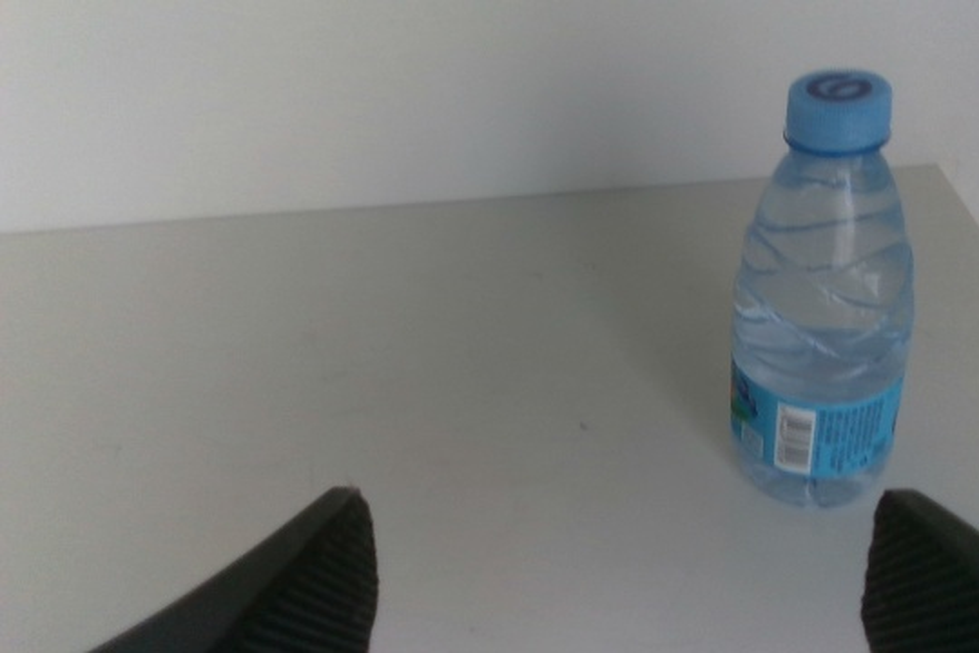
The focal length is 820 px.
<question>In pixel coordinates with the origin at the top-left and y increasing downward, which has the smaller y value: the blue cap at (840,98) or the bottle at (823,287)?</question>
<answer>The blue cap</answer>
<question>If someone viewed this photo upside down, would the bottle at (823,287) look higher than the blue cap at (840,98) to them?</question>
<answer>Yes</answer>
